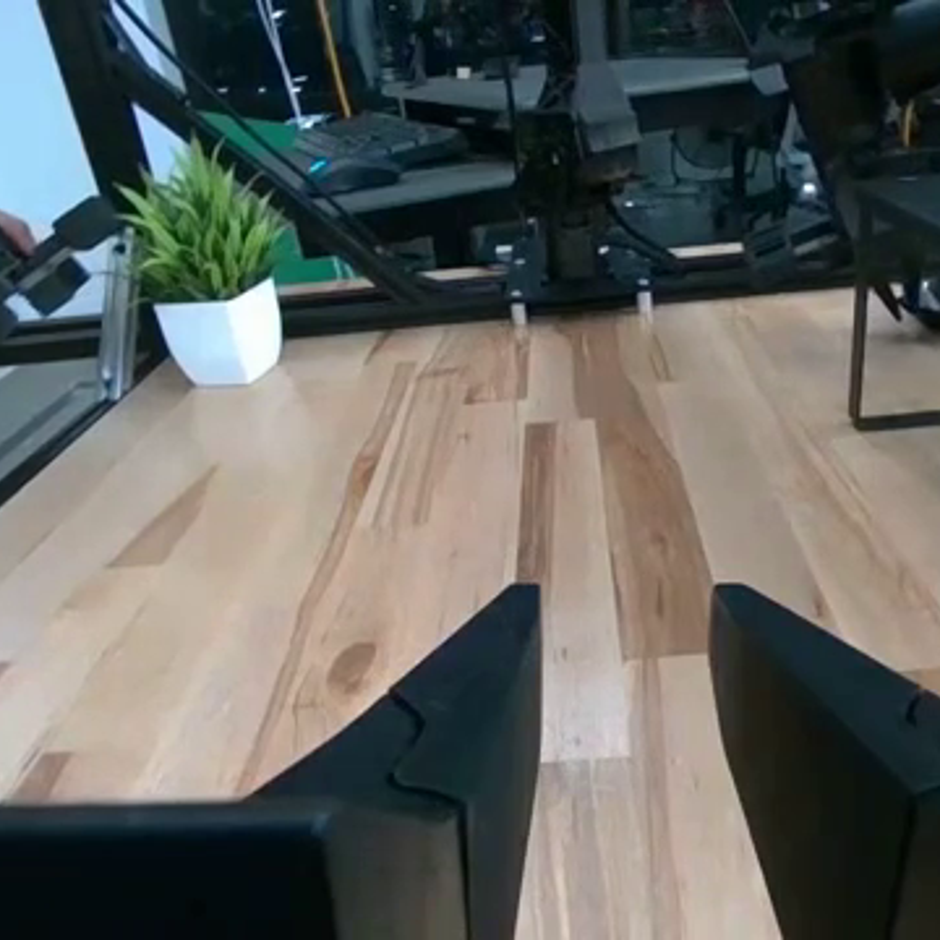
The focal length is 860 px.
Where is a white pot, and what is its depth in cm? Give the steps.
Location: (223, 338)
Edge pixels: (171, 351), (281, 327)
Span in pixels = sqrt((281 - 171)^2 + (351 - 327)^2) = 113 px
Real span: about 8.1 cm
Distance = focal length * real span / span in pixels = 860 * 8.1 / 113 = 61.6 cm
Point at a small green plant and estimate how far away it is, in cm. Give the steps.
Location: (212, 231)
Edge pixels: (138, 269), (255, 195)
Span in pixels = sqrt((255 - 138)^2 + (269 - 195)^2) = 138 px
Real span: about 9.5 cm
Distance = focal length * real span / span in pixels = 860 * 9.5 / 138 = 59.2 cm
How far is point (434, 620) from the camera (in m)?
0.374
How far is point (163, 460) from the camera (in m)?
0.541
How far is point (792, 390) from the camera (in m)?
0.548
